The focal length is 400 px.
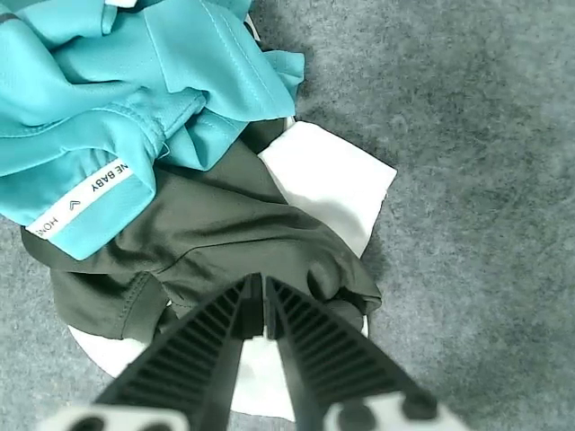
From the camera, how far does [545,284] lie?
246mm

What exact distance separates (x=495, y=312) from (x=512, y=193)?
0.241ft

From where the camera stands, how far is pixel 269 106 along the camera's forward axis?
20.8 centimetres

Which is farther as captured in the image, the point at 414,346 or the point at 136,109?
the point at 414,346

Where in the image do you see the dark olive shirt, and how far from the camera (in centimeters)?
(225, 225), 22.1 centimeters

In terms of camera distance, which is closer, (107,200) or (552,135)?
(107,200)

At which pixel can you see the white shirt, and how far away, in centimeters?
[328,180], 23.6 centimeters

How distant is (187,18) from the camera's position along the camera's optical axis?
178 millimetres

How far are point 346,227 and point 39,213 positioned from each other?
160mm

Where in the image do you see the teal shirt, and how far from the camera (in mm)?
(136, 81), 173 mm

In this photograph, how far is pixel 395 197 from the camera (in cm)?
25.2

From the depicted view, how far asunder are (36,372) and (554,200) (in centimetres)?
36.4

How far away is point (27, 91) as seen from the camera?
17.1 centimetres

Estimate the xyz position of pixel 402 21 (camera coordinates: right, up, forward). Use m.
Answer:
(0.069, 0.116, 0.242)

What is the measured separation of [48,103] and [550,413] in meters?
0.33

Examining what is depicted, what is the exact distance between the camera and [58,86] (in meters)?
0.17

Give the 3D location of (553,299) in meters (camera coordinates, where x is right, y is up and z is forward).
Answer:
(0.162, -0.050, 0.246)

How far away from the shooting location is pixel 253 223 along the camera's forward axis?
0.22 meters

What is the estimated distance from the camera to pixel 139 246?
21.8 cm

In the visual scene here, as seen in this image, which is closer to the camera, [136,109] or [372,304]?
[136,109]
